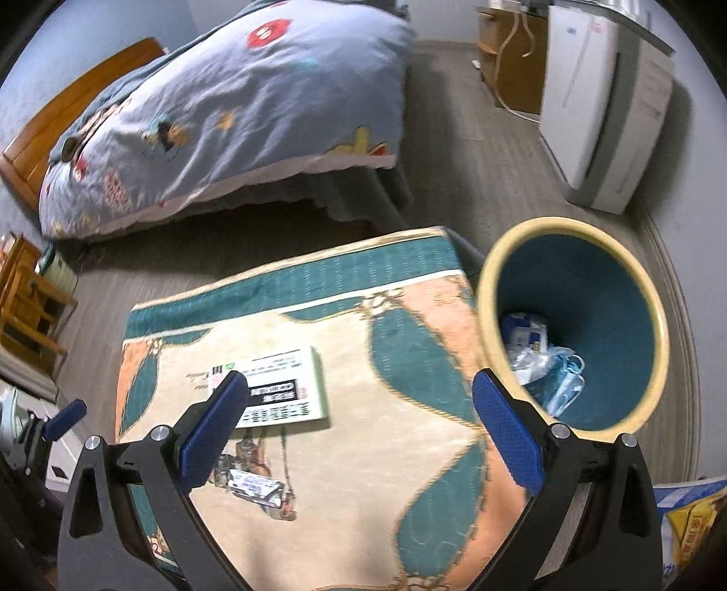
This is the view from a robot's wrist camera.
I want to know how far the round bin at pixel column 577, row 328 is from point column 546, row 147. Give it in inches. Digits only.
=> 28.4
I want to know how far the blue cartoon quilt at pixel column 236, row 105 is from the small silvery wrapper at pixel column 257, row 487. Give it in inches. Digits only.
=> 19.9
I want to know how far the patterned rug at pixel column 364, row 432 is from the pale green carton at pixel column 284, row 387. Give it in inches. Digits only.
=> 3.4
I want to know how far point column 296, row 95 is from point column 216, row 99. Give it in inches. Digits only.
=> 6.9
